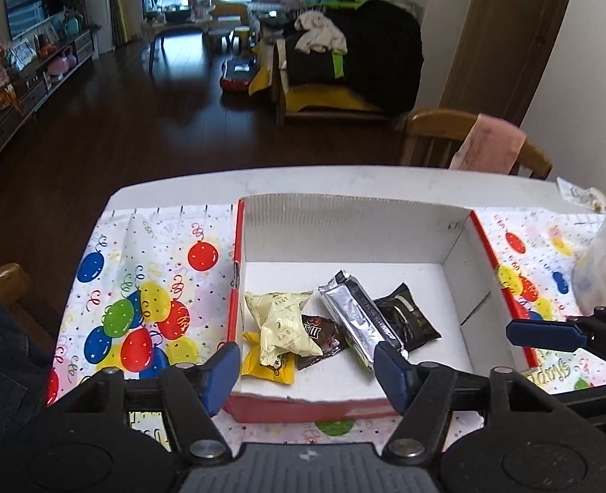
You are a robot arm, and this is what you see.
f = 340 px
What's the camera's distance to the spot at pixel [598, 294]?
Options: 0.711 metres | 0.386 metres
0.386 metres
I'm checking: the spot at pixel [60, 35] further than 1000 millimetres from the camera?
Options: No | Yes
Yes
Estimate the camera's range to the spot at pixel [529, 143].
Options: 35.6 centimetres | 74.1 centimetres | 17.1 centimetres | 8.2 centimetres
74.1 centimetres
